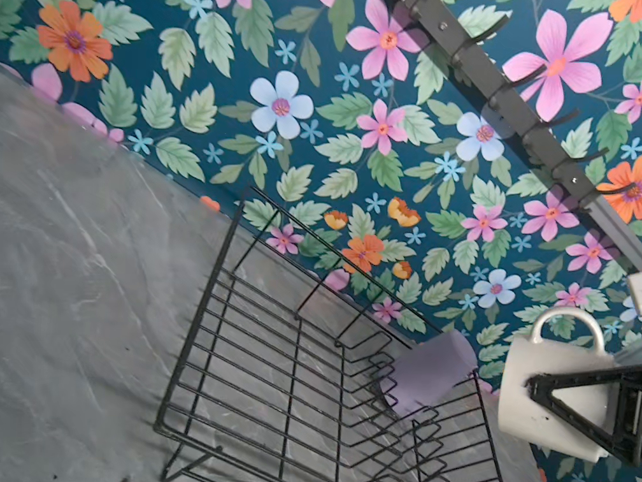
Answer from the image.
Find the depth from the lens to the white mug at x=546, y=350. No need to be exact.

I'd estimate 33 centimeters.

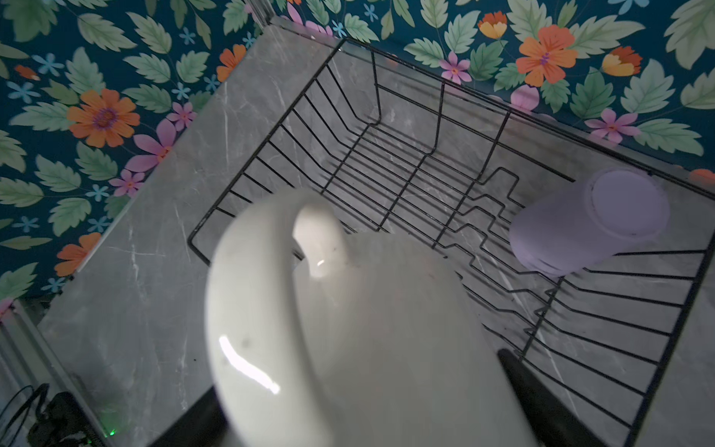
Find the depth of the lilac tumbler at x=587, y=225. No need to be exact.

I'd estimate 20 centimeters.

